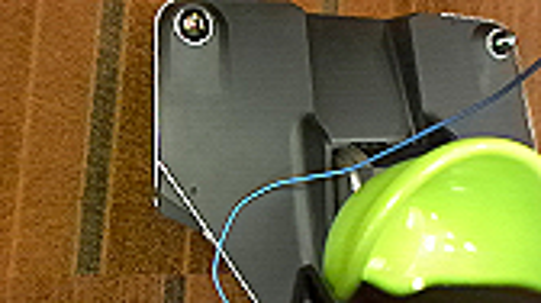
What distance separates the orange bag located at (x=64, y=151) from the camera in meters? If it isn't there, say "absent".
absent
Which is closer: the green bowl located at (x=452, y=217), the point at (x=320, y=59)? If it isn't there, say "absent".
The green bowl located at (x=452, y=217)
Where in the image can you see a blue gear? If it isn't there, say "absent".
absent
